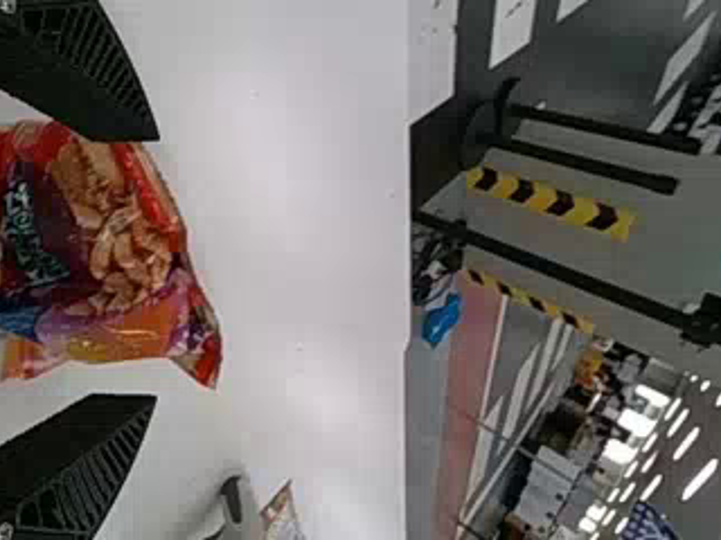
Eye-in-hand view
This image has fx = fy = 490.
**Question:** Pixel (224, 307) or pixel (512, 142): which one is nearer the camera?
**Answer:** Pretty sure it's pixel (224, 307).

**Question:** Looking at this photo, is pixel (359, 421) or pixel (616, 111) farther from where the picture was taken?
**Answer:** Probably pixel (616, 111).

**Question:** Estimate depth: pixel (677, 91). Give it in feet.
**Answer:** It's 22.5 ft away.

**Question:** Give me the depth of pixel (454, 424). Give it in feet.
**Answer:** Its depth is about 15.0 ft.

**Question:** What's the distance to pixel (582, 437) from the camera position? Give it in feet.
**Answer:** Somewhere near 33.6 ft.

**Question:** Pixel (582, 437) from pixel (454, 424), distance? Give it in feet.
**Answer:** approx 23.0 ft

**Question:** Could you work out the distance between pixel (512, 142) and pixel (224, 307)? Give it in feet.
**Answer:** Approximately 7.0 ft.

